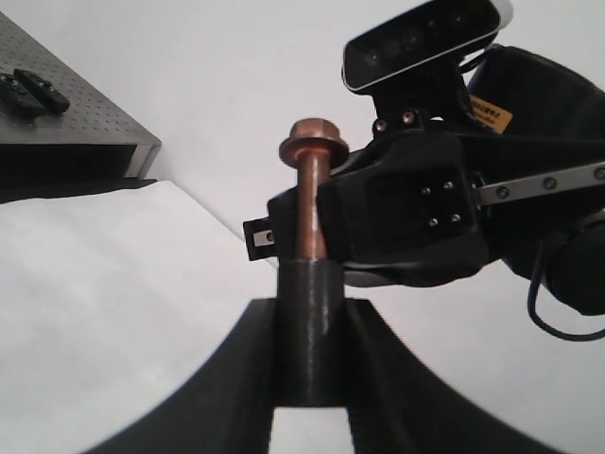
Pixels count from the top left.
camera to the black sleeve at column 307, row 359 longer than camera to the spot at column 230, row 323? Nope.
what is distance of the copper bolt at column 307, row 209 to the camera
Answer in cm. 12.8 centimeters.
Guess how far the spot at column 25, row 407 is from the lens. Answer in cm. 37.8 centimeters.
